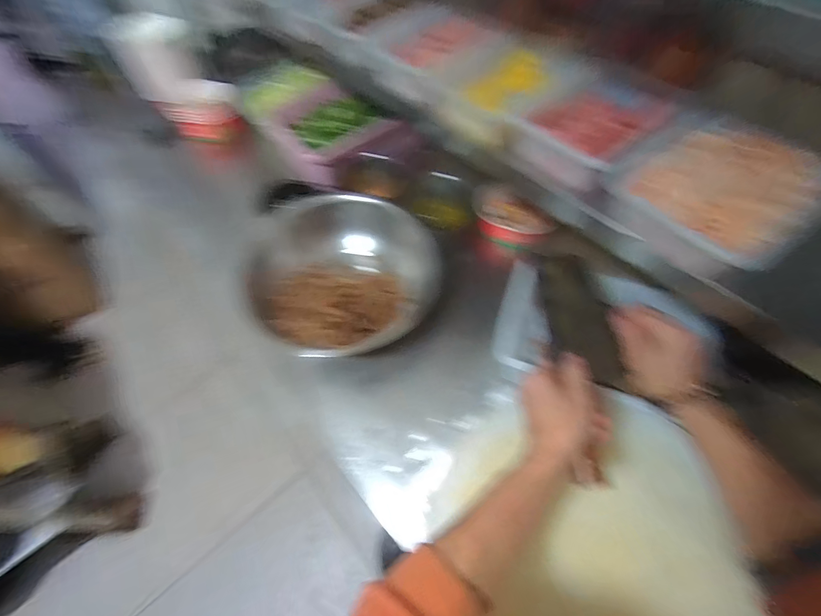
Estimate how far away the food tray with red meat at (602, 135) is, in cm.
47.8
